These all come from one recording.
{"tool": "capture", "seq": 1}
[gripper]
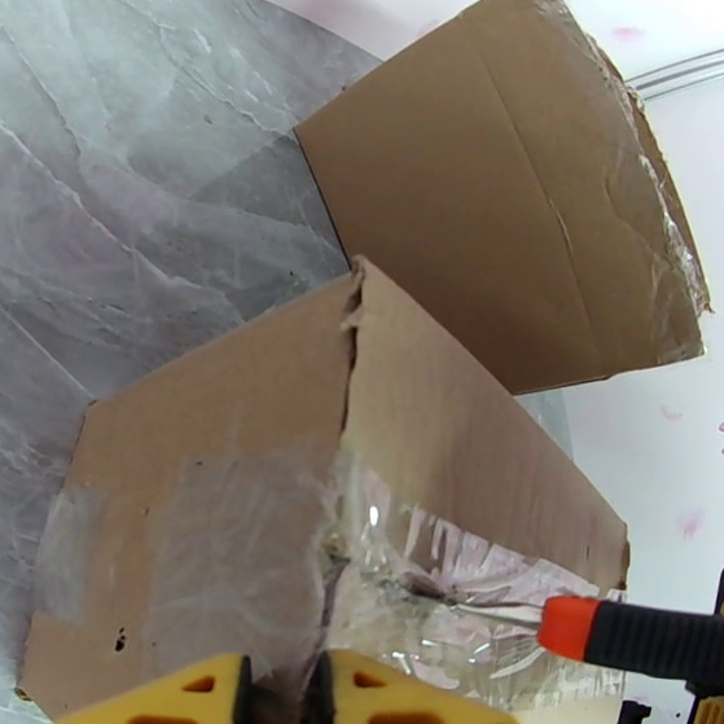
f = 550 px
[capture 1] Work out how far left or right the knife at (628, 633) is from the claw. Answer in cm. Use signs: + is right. 6.4
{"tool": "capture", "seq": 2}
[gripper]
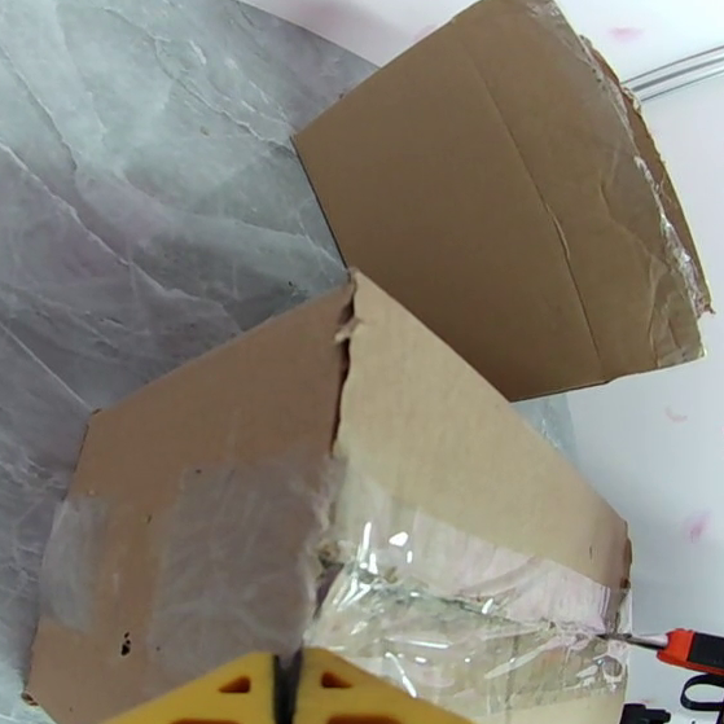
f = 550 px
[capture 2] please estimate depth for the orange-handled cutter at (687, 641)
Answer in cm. 16.6
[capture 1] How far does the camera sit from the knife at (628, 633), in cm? 8.2
